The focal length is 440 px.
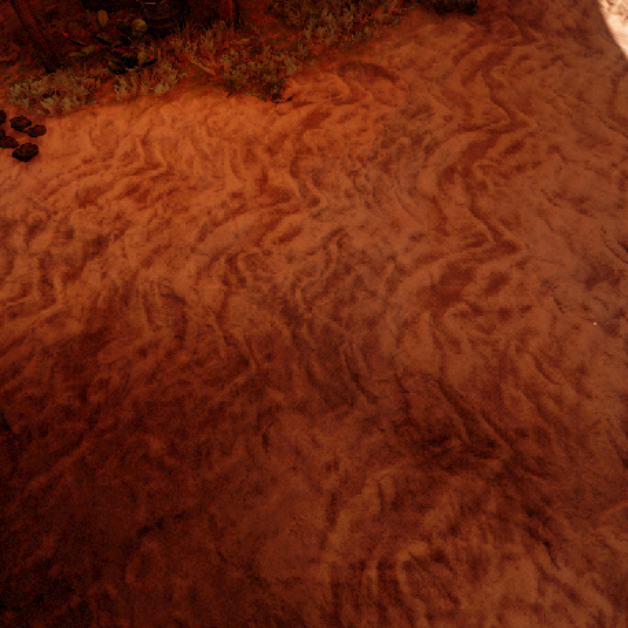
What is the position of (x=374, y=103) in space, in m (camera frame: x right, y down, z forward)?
(0.54, -1.92, 3.90)

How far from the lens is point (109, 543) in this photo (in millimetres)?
2166

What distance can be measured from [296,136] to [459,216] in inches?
60.5

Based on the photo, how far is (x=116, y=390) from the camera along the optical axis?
2543mm

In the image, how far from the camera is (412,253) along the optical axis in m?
3.05

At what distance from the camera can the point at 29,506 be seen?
2.24 meters

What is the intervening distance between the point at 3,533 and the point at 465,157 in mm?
3891

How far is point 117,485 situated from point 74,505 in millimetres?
220

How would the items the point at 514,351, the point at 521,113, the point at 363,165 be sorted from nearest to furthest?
the point at 514,351 < the point at 363,165 < the point at 521,113

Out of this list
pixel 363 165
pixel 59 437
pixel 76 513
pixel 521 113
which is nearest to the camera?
pixel 76 513

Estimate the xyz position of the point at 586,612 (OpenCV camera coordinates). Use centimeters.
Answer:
(115, 126, 208)

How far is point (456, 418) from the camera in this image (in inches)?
97.3

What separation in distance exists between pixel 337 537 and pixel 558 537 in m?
1.03

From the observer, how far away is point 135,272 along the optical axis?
295cm

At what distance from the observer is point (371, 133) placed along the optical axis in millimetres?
3668

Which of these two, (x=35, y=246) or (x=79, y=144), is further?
(x=79, y=144)

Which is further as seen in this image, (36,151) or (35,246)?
(36,151)

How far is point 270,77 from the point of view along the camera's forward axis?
12.8ft

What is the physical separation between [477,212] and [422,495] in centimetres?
201

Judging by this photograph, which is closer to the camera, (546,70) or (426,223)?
(426,223)

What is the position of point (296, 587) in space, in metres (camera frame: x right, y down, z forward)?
(-0.09, 1.23, 2.10)

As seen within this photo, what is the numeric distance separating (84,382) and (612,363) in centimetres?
306

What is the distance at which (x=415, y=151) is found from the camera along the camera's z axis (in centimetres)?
358
